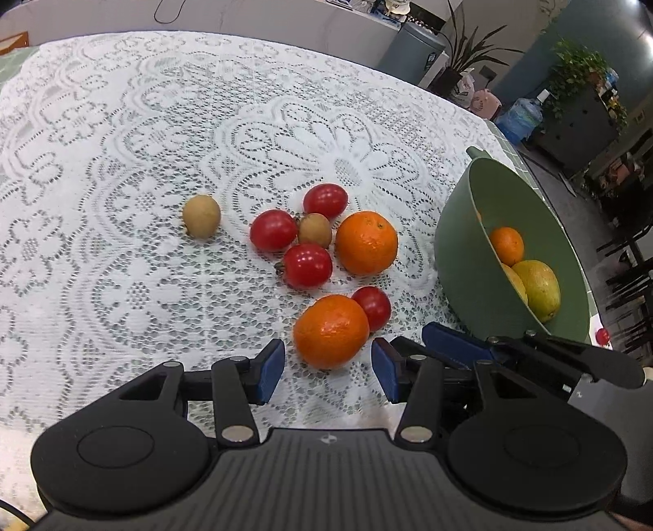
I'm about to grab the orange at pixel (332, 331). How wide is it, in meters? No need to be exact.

Around 0.04 meters across.

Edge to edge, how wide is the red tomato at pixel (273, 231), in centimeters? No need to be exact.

Somewhere near 3 centimeters.

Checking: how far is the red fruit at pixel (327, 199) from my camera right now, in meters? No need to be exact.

The camera is 0.22 meters from the red fruit at pixel (327, 199).

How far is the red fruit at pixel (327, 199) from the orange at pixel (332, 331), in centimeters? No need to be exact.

roughly 10 centimeters

